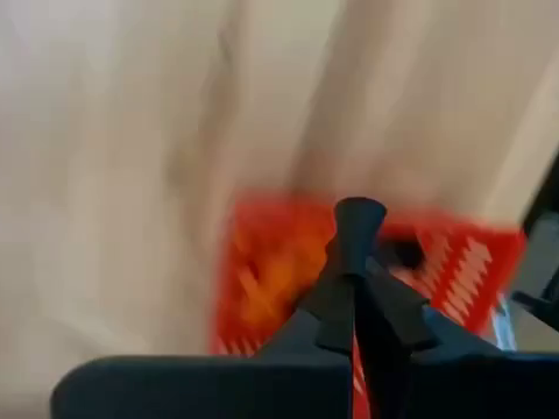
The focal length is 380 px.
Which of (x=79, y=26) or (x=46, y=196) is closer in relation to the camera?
(x=79, y=26)

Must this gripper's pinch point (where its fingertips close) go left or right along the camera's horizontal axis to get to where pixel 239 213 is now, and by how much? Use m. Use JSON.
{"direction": "left", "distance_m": 0.038}

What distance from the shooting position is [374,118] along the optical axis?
7.54 inches

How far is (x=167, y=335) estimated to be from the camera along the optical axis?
20.8 centimetres

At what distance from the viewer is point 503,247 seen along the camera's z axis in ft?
0.606

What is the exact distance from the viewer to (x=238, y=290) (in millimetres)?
183

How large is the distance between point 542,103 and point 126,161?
0.780 feet

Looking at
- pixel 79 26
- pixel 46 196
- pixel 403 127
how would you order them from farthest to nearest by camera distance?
pixel 403 127
pixel 46 196
pixel 79 26

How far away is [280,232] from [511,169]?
0.166m

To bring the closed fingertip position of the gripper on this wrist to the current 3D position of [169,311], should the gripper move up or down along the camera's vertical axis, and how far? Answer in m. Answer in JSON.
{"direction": "down", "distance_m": 0.033}

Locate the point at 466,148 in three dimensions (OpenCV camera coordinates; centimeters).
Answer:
(11.2, -3.7, 21.6)

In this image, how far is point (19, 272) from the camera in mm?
173

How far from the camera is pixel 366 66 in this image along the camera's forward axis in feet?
0.589

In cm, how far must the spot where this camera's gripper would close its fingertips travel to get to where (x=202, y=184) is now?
9.6

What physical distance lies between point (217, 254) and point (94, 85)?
93mm

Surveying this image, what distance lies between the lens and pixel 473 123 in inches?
8.29

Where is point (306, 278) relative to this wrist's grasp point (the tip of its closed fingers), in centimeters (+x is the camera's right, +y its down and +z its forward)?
(-0.6, 1.4, 7.6)

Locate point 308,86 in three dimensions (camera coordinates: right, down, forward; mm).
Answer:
(14, -57, 176)

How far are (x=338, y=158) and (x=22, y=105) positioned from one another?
0.135 m

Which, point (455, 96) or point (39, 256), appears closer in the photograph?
point (39, 256)

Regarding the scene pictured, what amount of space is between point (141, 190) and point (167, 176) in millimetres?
13

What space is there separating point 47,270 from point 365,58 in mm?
175

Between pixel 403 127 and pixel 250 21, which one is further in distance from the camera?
pixel 403 127

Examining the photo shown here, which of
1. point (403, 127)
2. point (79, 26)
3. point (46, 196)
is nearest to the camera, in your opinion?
point (79, 26)

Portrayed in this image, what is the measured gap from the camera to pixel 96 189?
168 millimetres

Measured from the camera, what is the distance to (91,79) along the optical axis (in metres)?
0.151

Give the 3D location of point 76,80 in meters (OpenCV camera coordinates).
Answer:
(-0.077, -0.049, 0.150)
